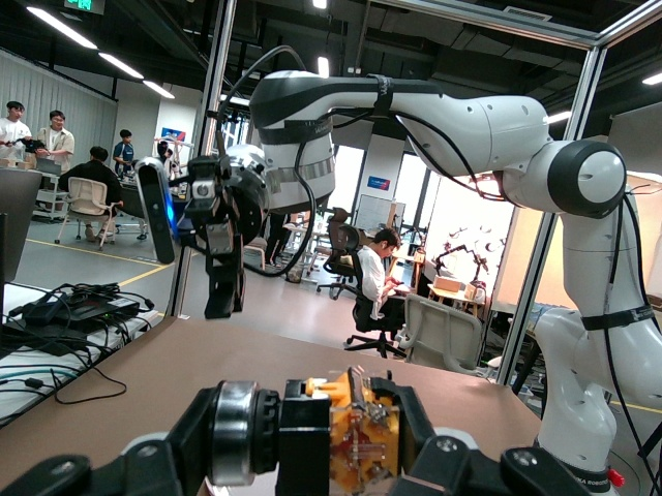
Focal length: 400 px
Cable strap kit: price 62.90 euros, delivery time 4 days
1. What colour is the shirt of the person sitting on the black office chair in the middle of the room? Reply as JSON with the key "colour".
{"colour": "white"}
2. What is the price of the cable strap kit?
62.90 euros
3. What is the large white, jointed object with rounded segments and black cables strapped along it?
It is a robot arm.
4. How far apart, point to point, are the point at column 67, row 316 and the spot at column 357, row 439? (Unit: millimetres) Number only.
1181
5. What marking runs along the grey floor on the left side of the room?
A yellow line
